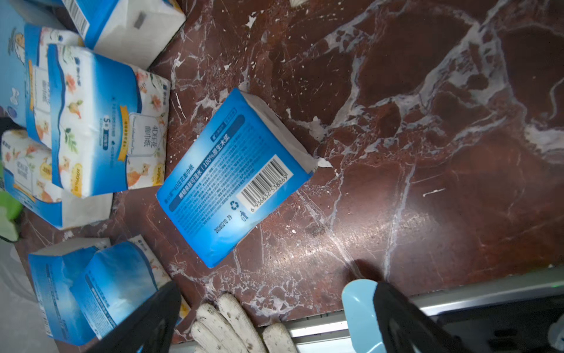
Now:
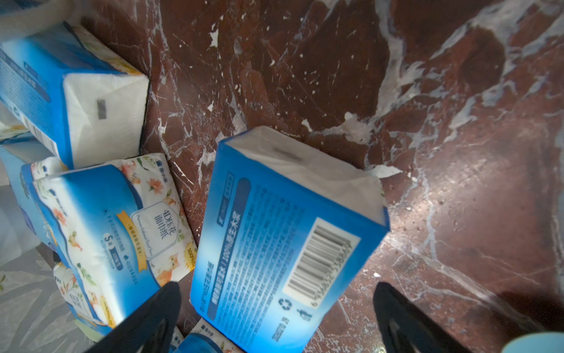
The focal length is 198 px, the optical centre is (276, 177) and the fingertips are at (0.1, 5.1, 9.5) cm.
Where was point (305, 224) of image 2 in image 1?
[267, 156]
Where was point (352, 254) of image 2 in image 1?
[285, 182]
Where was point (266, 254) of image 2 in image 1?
[236, 167]
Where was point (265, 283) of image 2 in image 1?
[227, 188]
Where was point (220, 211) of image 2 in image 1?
[216, 131]
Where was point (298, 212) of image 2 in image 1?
[266, 147]
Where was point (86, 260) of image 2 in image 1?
[79, 128]
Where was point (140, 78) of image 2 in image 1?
[180, 15]
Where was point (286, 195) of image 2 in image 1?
[263, 135]
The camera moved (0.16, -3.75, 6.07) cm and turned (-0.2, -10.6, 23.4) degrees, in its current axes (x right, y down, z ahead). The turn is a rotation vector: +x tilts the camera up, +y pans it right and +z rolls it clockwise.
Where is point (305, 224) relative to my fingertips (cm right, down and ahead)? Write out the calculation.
In image 1: (267, 156)
Lens distortion: small
Without the rotation = (267, 156) rotated by (0.2, 10.6, -23.4) degrees = (295, 153)
Disparity in y = 153 - 224 = -71 px
Pixels from centre = 153 - 177 = -24 px
Depth = (focal length * move down - pixels from centre * move ahead) / disparity = (198 * (-3.75) - (-24) * 6.07) / (-71) = (-742.5 - (-145.68)) / (-71) = -596.82 / (-71) = 8.4 cm
Right of the camera = (x - centre x) * depth / focal length = (305 - 276) * 8.4 / 198 = 1.2 cm
Down from the camera = (y - centre y) * depth / focal length = (224 - 177) * 8.4 / 198 = 2.0 cm
From the fingertips = (right, down, depth) - fingertips = (1.2, 2.0, 8.4) - (0.1, 5.1, 9.5) = (1.1, -3.1, -1.1) cm
Between the fingers? no
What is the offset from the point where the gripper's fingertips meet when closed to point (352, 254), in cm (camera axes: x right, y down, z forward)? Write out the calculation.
In image 1: (285, 182)
Lens distortion: small
Without the rotation = (285, 182) rotated by (0.2, 10.6, -23.4) degrees = (323, 170)
Disparity in y = 170 - 254 = -84 px
Pixels from centre = 170 - 177 = -7 px
Depth = (focal length * move down - pixels from centre * move ahead) / disparity = (198 * (-3.75) - (-7) * 6.07) / (-84) = (-742.5 - (-42.49)) / (-84) = -700.01 / (-84) = 8.3 cm
Right of the camera ≈ 3.2 cm
Down from the camera ≈ 3.0 cm
From the fingertips = (right, down, depth) - fingertips = (3.2, 3.0, 8.3) - (0.1, 5.1, 9.5) = (3.1, -2.1, -1.2) cm
Between the fingers? no
